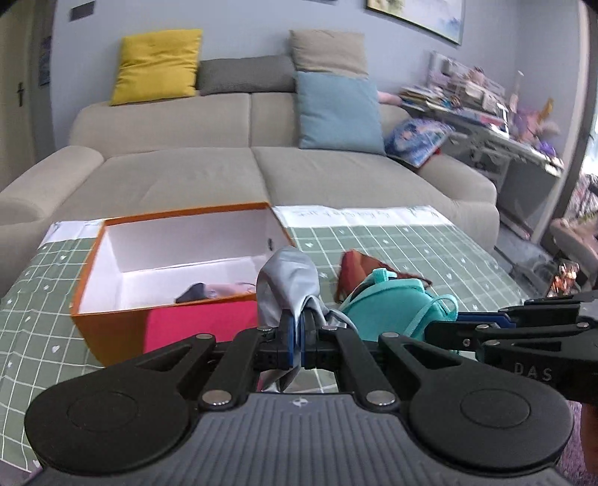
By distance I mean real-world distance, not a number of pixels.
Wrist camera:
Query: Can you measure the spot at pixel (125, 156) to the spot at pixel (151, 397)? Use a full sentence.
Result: The estimated distance from the spot at pixel (151, 397) to the spot at pixel (125, 156) is 1270mm.
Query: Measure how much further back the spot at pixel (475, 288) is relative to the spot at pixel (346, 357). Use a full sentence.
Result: How much farther the spot at pixel (475, 288) is than the spot at pixel (346, 357) from the camera: 430mm.
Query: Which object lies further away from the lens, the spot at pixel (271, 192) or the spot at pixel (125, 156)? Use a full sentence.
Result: In terms of distance to the camera, between the spot at pixel (271, 192) and the spot at pixel (125, 156) the larger belongs to the spot at pixel (125, 156).
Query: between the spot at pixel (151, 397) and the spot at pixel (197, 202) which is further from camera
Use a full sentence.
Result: Ranking the spot at pixel (151, 397) and the spot at pixel (197, 202) by depth, the farther comes out as the spot at pixel (197, 202).
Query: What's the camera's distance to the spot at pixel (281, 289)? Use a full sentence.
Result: From the viewpoint of this photo, the spot at pixel (281, 289) is 138mm away.
